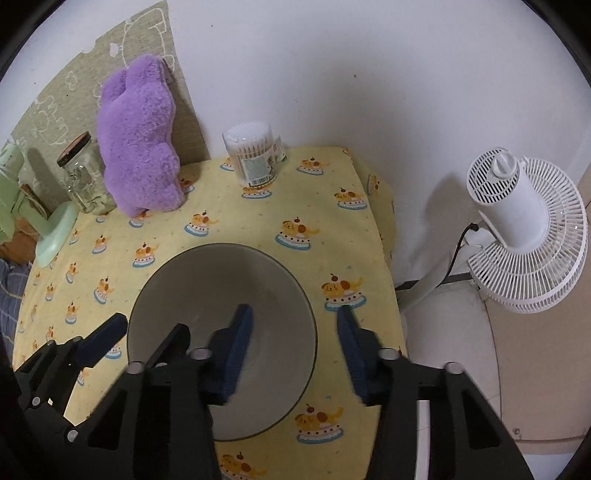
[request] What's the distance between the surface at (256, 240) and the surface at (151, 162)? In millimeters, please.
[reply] about 159 mm
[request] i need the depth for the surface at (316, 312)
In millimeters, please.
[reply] about 191 mm
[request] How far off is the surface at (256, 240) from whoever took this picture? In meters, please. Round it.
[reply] about 0.23 m
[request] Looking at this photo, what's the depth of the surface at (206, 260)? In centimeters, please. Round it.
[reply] about 15 cm
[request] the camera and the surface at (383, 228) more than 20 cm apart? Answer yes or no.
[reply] yes
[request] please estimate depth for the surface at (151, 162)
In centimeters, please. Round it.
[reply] about 21 cm
